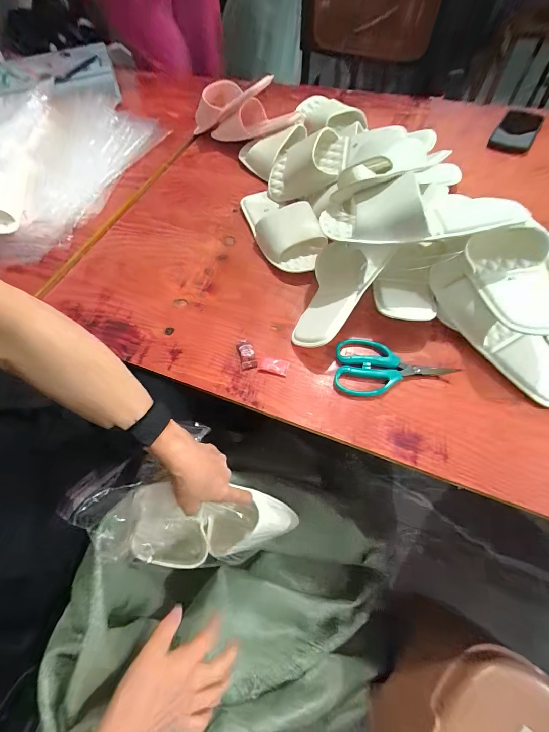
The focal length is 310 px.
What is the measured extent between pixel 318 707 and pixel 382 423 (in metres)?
0.456

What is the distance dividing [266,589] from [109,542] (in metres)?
0.333

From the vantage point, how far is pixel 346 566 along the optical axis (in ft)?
1.980

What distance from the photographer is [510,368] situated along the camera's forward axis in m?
0.388

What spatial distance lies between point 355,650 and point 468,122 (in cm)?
112.4

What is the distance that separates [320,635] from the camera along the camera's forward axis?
1.754ft

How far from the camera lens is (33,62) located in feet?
2.670

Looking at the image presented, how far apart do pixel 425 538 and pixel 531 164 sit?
0.806 m

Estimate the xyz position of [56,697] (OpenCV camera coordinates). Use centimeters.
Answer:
(-21.0, 32.0, 29.7)

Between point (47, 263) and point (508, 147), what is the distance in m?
0.968

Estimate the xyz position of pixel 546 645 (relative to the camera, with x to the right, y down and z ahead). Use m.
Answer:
(0.577, 0.593, 0.654)

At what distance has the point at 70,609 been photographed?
34.1 cm

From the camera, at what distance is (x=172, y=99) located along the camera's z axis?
0.863 meters

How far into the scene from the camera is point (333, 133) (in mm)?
513

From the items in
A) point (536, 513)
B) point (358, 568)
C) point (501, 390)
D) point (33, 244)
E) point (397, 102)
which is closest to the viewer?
point (536, 513)

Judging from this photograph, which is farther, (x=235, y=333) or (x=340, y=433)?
(x=235, y=333)

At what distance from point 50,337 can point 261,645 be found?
563 millimetres

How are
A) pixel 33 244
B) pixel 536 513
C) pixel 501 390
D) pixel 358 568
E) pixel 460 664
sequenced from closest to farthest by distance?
pixel 536 513
pixel 501 390
pixel 460 664
pixel 33 244
pixel 358 568

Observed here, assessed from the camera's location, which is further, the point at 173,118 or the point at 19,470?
the point at 173,118

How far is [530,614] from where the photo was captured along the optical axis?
670 millimetres

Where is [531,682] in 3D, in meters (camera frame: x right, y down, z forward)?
(0.351, 0.432, 0.421)

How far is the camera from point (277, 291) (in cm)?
49.0
